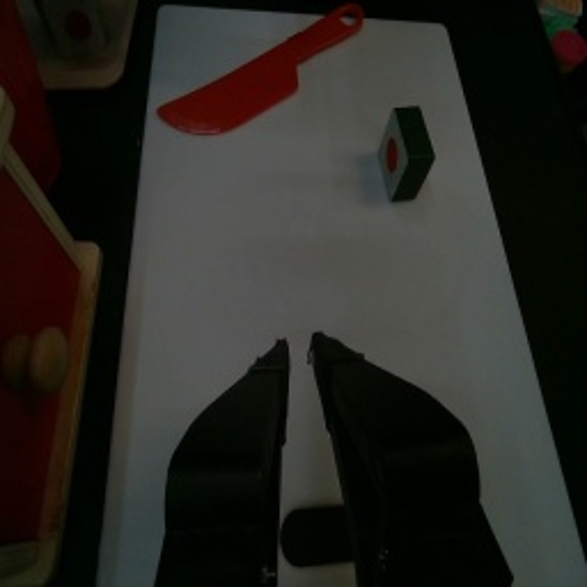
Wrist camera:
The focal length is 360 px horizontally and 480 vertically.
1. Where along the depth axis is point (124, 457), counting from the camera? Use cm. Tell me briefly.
The depth at point (124, 457) is 18 cm.
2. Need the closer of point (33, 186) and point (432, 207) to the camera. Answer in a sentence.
In the depth comparison of point (33, 186) and point (432, 207), the closer one is point (33, 186).
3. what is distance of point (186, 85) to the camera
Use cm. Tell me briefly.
Measured from the camera, point (186, 85) is 26 cm away.
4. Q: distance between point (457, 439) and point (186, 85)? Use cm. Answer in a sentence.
The real-world distance between point (457, 439) and point (186, 85) is approximately 26 cm.
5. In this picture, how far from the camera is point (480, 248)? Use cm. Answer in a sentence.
The distance between the camera and point (480, 248) comes out to 23 cm.
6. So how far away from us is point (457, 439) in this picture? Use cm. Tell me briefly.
Looking through the camera, point (457, 439) is about 7 cm away.
